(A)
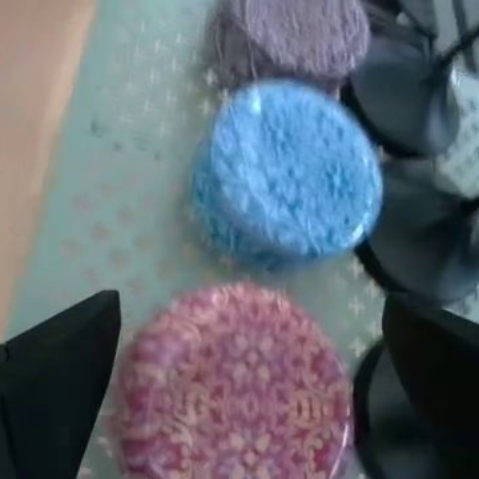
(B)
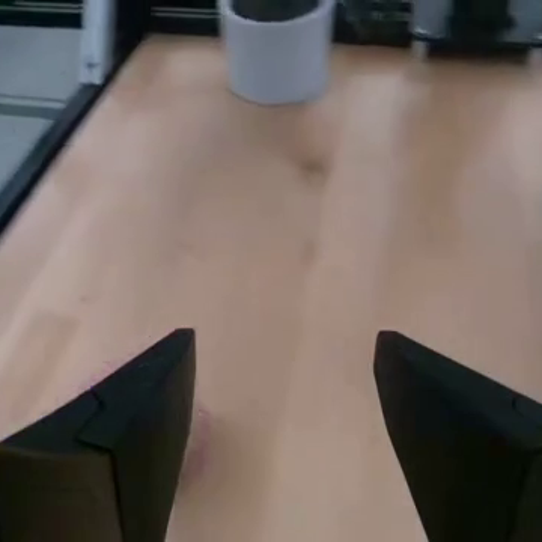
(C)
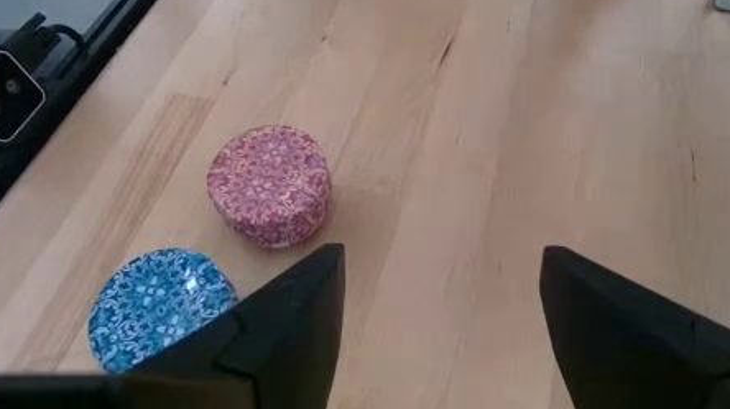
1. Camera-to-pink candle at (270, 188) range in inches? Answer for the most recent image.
10.6 inches.
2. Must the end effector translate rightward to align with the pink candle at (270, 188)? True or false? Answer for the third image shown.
False.
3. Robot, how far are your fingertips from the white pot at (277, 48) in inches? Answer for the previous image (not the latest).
13.6 inches.
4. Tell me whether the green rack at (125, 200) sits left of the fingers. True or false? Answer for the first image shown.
True.
